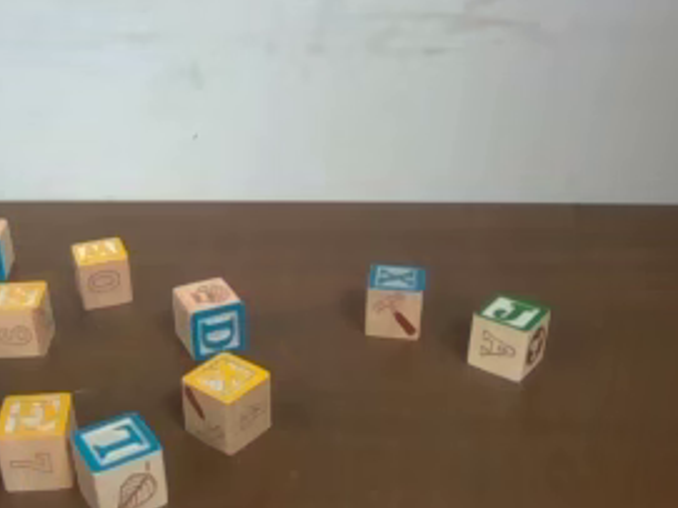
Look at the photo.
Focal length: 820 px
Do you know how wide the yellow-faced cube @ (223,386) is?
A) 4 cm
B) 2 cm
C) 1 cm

A)

